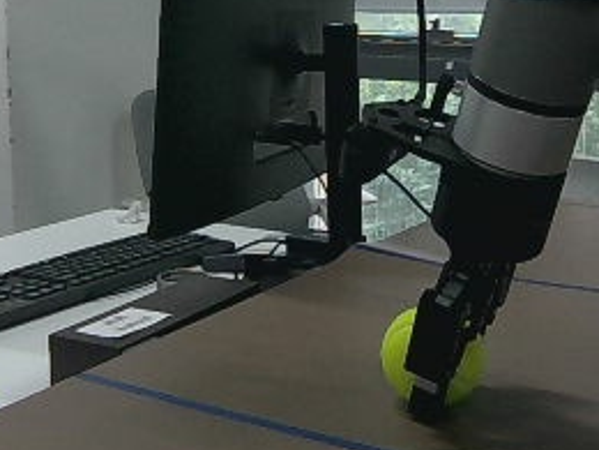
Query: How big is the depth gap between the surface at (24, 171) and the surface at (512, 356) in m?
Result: 1.601 m
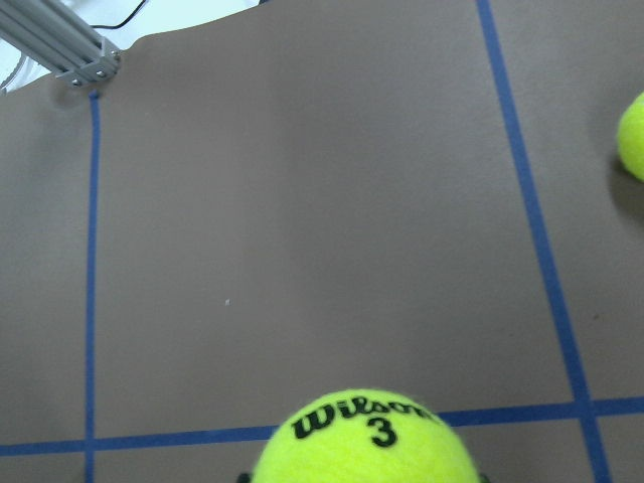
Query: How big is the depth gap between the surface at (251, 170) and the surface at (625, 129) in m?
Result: 0.138 m
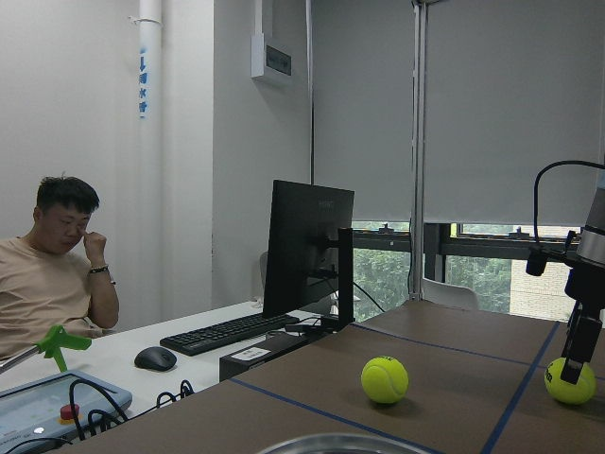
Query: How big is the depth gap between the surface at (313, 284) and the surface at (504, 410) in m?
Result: 0.547 m
